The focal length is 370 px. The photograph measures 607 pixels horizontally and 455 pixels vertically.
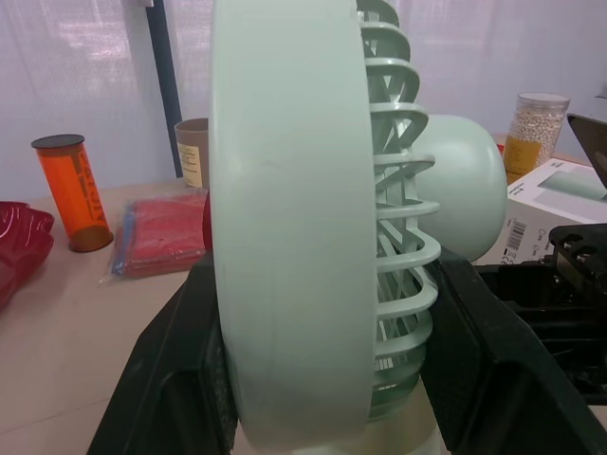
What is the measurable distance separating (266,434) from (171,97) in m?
0.693

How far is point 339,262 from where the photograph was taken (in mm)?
57

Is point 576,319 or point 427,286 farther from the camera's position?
point 576,319

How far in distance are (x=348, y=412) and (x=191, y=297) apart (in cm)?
3.4

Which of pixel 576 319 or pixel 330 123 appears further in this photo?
pixel 576 319

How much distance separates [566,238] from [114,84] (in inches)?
28.23

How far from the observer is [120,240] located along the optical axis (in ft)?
1.340

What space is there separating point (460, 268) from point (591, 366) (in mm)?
80

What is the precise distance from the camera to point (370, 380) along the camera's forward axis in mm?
60

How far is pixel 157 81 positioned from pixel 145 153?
5.31 inches

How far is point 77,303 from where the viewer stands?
1.133 ft

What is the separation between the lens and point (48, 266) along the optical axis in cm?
39.6

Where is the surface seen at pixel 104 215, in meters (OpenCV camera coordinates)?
(-0.237, -0.013, 0.439)

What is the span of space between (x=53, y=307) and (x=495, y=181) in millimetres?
379

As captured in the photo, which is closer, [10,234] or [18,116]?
[10,234]

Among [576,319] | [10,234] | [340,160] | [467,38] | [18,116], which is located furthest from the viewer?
[467,38]

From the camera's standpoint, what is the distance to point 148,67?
0.658 metres

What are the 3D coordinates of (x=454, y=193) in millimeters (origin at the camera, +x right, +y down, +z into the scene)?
(44, -10, 109)

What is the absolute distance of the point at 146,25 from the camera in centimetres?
63.2

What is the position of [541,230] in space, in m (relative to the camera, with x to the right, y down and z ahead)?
(0.225, 0.004, 0.352)

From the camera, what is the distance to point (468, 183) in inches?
4.29

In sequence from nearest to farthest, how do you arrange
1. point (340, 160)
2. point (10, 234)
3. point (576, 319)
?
point (340, 160) < point (576, 319) < point (10, 234)

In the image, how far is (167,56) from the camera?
635mm
